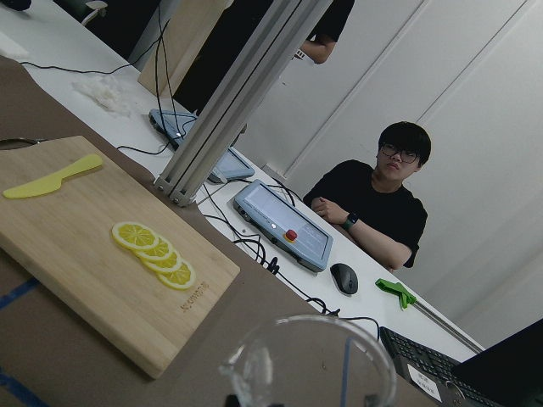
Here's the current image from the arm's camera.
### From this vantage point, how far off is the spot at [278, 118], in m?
2.490 m

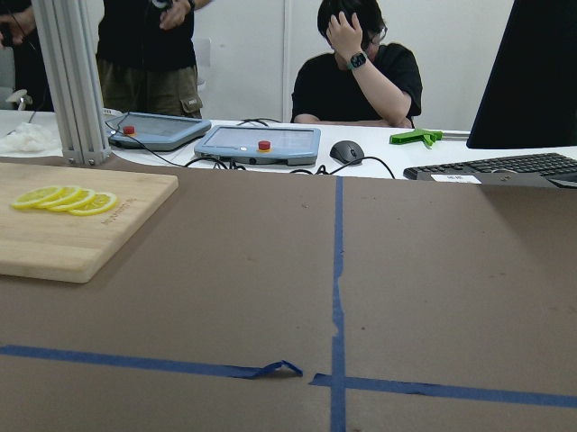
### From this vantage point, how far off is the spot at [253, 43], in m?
2.346 m

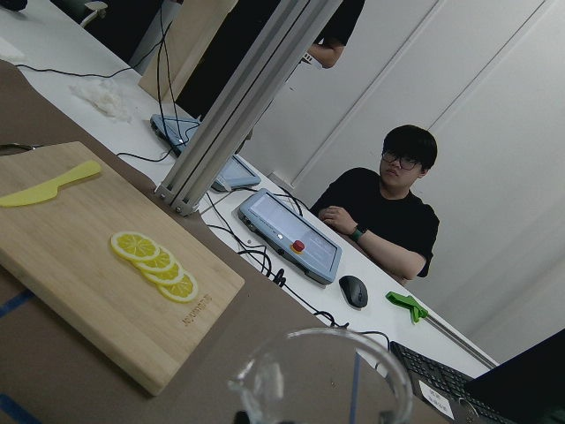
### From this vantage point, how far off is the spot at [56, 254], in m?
0.428 m

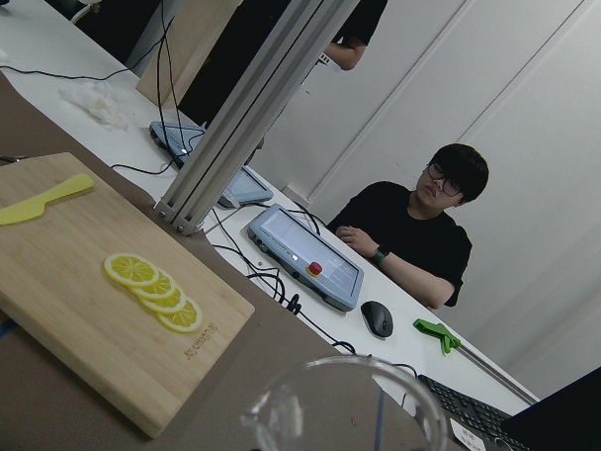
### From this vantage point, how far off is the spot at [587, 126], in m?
2.204 m

